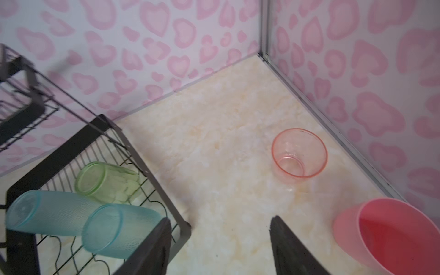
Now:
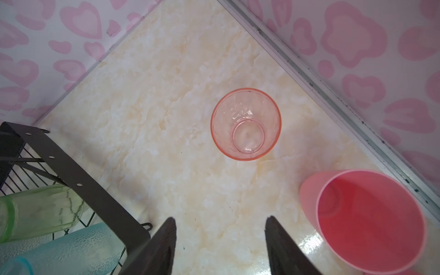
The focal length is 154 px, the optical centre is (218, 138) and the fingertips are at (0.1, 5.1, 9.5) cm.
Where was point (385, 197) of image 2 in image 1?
[414, 230]
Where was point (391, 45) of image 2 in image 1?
[408, 125]
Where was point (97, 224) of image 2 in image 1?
[152, 209]
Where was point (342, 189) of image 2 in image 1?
[372, 231]
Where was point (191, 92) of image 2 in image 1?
[245, 127]
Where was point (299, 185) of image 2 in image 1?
[332, 220]
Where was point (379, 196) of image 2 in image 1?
[409, 230]
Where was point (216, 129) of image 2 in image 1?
[273, 153]
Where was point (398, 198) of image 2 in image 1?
[425, 229]
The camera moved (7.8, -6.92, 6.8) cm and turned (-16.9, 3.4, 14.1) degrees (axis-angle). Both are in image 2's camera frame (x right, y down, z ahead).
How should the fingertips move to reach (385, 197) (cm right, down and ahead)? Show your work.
Same point in image 1: (414, 230)
Lens distortion: small
Corrected for the turn = (414, 230) rotated by (16.9, -3.4, -14.1) degrees = (388, 132)
Parallax in y = 132 − 197 = -65 px
Pixels from centre = 132 − 138 = -6 px
Depth = (focal length × move down − pixels from centre × move ahead) ÷ parallax = (154 × (-6.92) − (-6) × 6.8) ÷ (-65) = (-1065.68 − (-40.8)) ÷ (-65) = -1024.88 ÷ (-65) = 15.8 cm
Right of the camera ≈ 17.3 cm
Down from the camera ≈ 5.7 cm
Offset = (right, down, depth) − fingertips = (17.3, 5.7, 15.8) − (0.1, 5.1, 9.5) = (17.2, 0.6, 6.3) cm
Between the fingers? no
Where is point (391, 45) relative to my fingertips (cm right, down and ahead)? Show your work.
Same point in image 1: (408, 125)
Lens distortion: small, but non-square pixels can throw off triangulation
Depth ≈ 18.1 cm
Right of the camera ≈ 20.4 cm
Down from the camera ≈ -10.2 cm
Offset = (right, down, depth) − fingertips = (20.4, -10.2, 18.1) − (0.1, 5.1, 9.5) = (20.3, -15.3, 8.6) cm
Between the fingers? no
